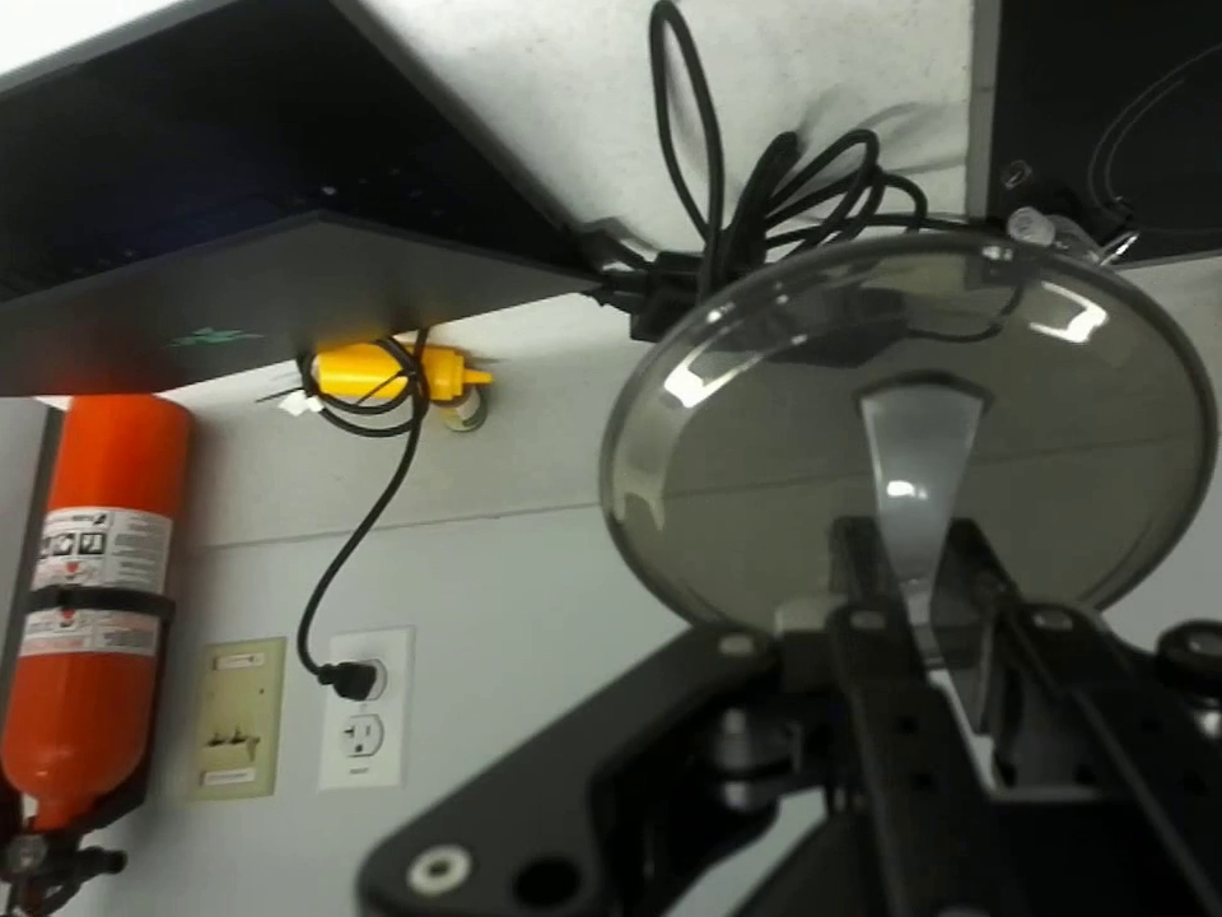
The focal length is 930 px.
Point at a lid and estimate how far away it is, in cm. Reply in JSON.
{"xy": [733, 450], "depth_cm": 17.3}
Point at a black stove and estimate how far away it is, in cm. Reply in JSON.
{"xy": [1129, 78], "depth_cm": 43.0}
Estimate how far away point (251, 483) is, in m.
0.746
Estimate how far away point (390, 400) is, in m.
0.652
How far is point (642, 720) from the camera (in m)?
0.105
